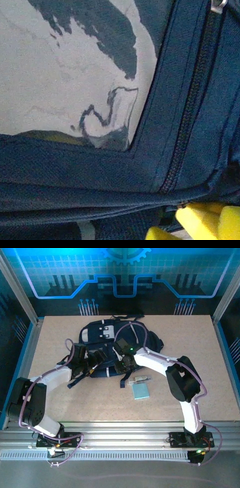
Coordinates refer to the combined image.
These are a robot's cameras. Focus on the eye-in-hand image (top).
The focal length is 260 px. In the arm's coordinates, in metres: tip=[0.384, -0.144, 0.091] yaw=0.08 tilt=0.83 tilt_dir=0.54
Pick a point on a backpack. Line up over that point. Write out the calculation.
Backpack: pixel (49, 177)
Spot straight below the gripper: (57, 197)
Error right in the picture ≈ -0.002 m
Error up in the picture ≈ 0.008 m
Picture right, in the arm's axes = (cos(yaw), sin(yaw)) = (cos(0.08), sin(0.08)) = (0.997, 0.080)
Picture up, in the arm's axes = (-sin(yaw), cos(yaw)) = (-0.080, 0.997)
Move = error right · picture right + error up · picture up = -0.002 · (0.997, 0.080) + 0.008 · (-0.080, 0.997) = (-0.003, 0.008) m
New position = tip + move = (0.384, -0.144) + (-0.003, 0.008) = (0.381, -0.136) m
Length of the move = √((-0.003)² + 0.008²) = 0.009 m
Lined up already (within 0.02 m)? 0.009 < 0.02, so yes
